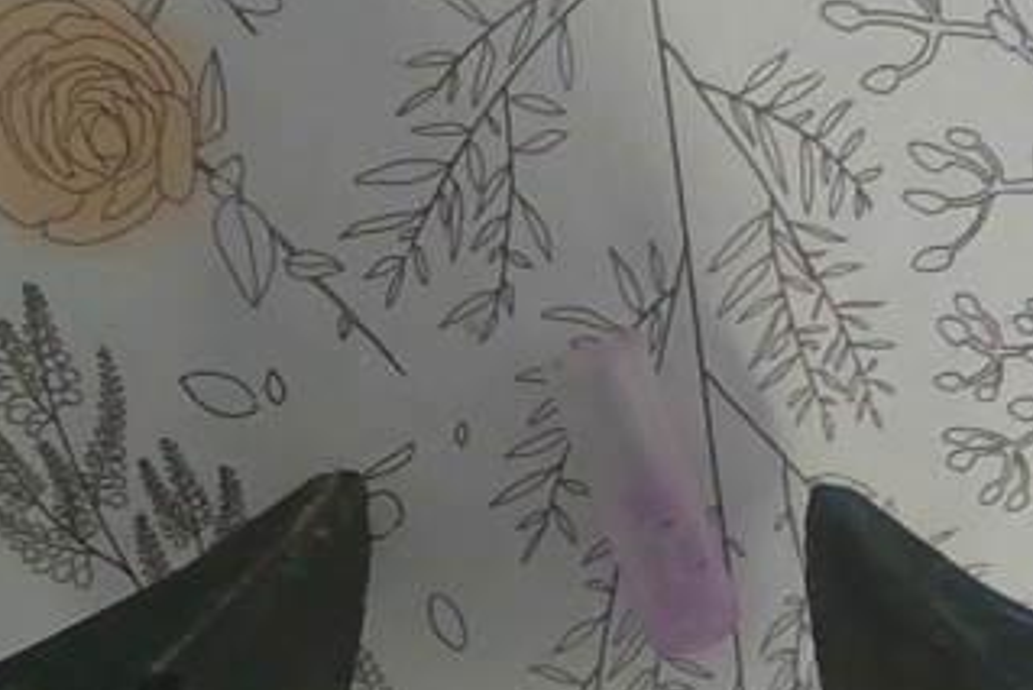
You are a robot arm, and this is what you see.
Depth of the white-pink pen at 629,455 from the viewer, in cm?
About 15.9 centimetres.

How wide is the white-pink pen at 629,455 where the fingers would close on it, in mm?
My estimate is 13 millimetres.

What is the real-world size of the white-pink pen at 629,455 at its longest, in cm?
Roughly 4.3 centimetres.

